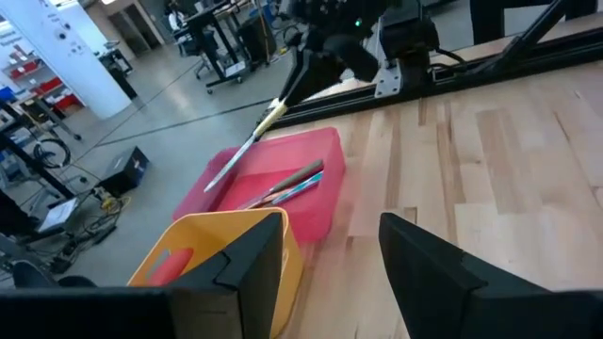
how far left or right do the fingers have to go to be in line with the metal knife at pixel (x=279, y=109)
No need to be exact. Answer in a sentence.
The TCP must translate sideways to align with the metal knife at pixel (x=279, y=109), by 5 cm left.
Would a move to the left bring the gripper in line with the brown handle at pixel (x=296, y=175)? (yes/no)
Yes
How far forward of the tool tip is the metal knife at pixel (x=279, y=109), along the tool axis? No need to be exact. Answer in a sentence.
Along the tool axis, the metal knife at pixel (x=279, y=109) sits beyond the tool tip by 33 cm.
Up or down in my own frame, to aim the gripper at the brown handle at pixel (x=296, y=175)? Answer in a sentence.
For pointing at the brown handle at pixel (x=296, y=175), the required vertical shift in the gripper frame is down.
